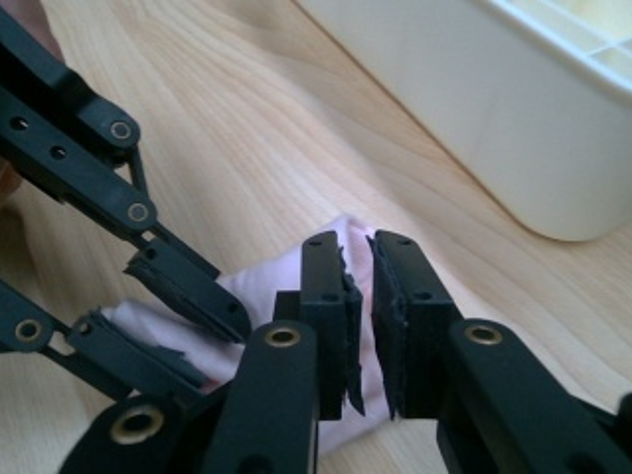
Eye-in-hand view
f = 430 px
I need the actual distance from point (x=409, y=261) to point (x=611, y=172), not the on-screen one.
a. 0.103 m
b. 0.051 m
a
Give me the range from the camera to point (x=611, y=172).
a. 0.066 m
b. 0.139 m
b
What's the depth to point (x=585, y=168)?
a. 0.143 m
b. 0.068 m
a
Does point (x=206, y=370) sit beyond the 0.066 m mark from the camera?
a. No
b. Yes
b
